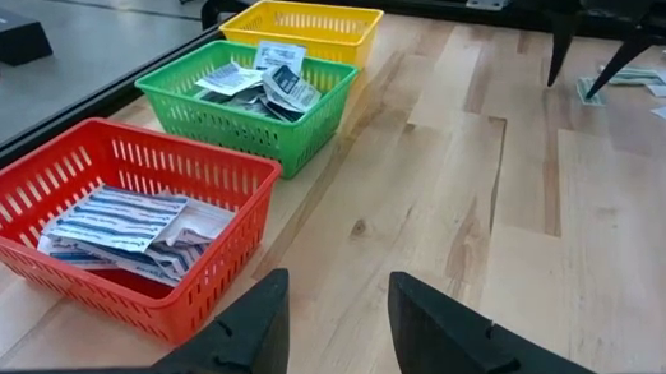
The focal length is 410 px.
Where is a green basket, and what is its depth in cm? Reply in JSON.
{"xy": [212, 123], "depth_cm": 32.8}
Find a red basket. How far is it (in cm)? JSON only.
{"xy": [132, 158], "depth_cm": 28.7}
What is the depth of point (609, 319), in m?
0.23
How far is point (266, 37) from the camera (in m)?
0.41
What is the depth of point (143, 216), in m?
0.25
